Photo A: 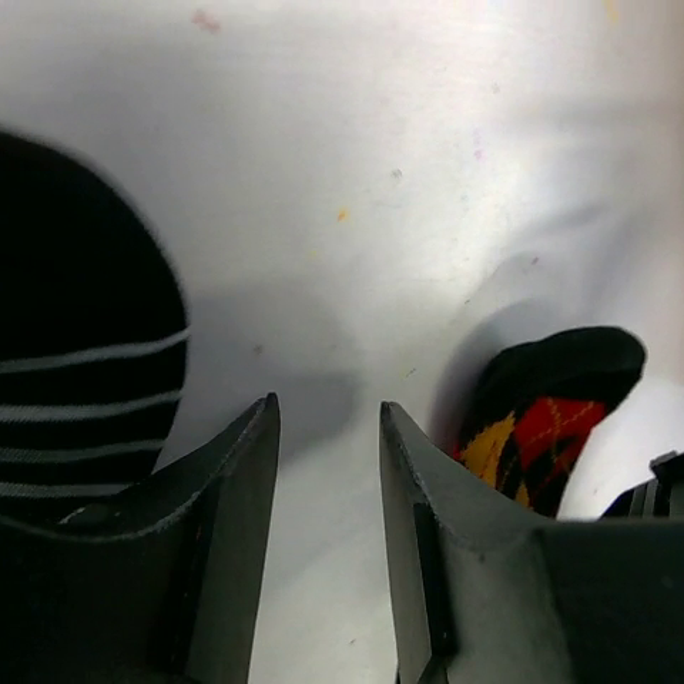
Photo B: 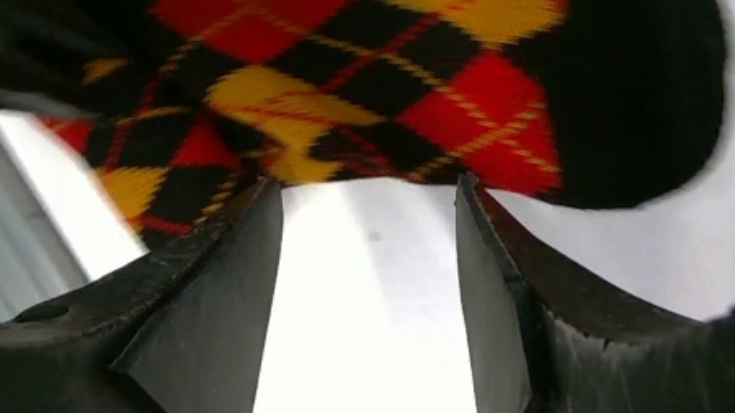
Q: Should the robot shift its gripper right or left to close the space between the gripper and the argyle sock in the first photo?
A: right
